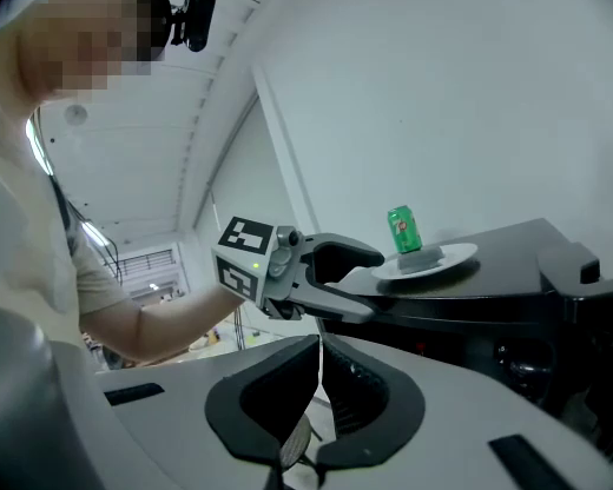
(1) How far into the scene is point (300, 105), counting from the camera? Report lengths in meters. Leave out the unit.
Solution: 0.72
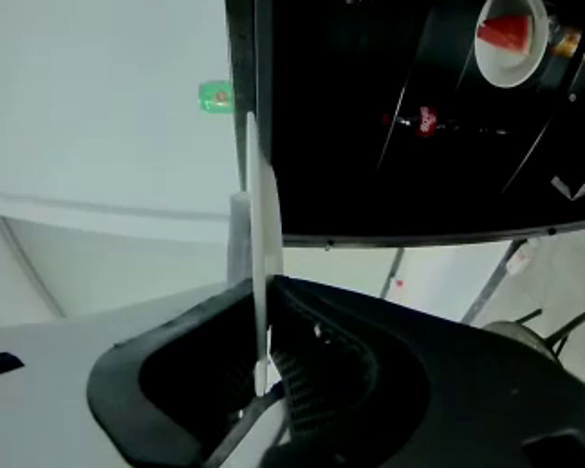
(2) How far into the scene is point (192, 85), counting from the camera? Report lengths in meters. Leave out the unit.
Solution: 0.53
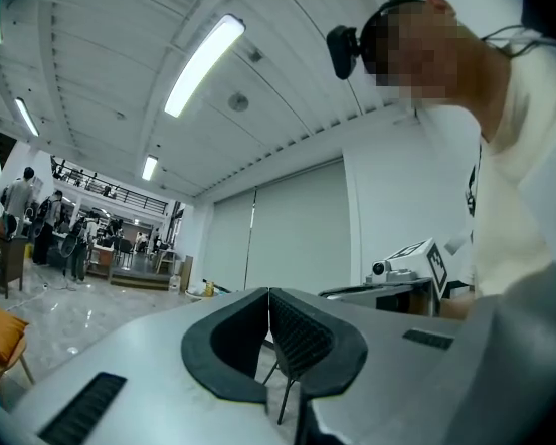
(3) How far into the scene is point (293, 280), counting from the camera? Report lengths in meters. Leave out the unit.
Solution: 1.89
